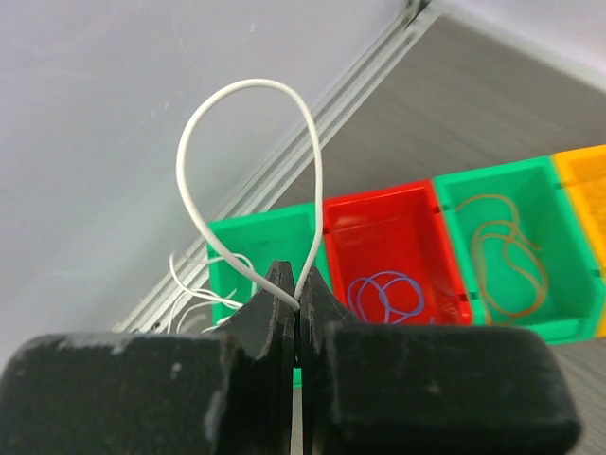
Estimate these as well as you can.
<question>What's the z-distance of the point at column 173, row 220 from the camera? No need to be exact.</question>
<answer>46 centimeters.</answer>
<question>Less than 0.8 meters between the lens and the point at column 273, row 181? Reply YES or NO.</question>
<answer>YES.</answer>
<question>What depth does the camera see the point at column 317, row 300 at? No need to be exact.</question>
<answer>10 centimeters.</answer>
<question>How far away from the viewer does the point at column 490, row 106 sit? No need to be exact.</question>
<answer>49 centimeters.</answer>
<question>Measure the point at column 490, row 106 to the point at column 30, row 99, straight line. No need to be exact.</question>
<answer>50 centimeters.</answer>
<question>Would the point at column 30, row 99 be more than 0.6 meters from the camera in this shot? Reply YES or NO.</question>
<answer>NO.</answer>
